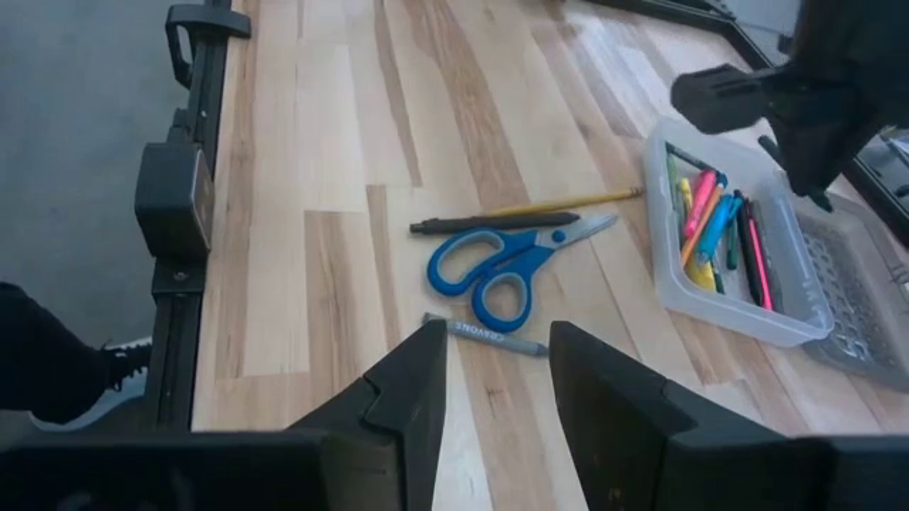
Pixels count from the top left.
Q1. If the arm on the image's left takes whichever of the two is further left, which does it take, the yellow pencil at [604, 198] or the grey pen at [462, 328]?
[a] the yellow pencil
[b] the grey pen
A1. b

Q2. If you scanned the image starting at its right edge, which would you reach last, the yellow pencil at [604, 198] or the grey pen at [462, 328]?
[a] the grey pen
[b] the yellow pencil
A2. a

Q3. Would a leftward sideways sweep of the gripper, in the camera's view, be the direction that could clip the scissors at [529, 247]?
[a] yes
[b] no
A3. b

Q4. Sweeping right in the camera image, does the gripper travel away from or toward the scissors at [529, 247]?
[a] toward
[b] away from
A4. a

